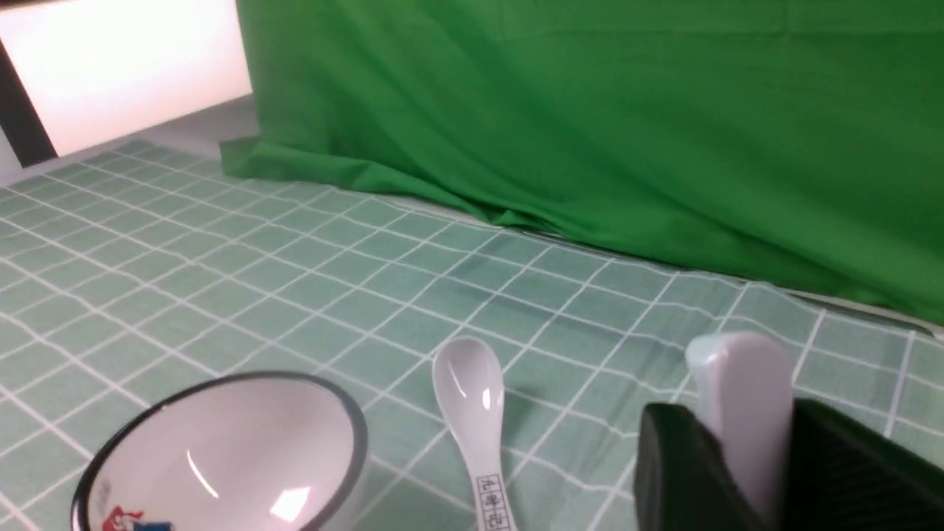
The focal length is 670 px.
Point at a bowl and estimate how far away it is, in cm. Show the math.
Pixel: (240, 458)
Endpoints: (99, 451), (367, 451)
Span in pixels = 367 - 99 = 268 px
Actual span ~ 11.5 cm
Distance = focal length * actual span / span in pixels = 670 * 11.5 / 268 = 28.8 cm
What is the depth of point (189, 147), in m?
0.765
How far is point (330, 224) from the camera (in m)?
0.569
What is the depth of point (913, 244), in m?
0.388
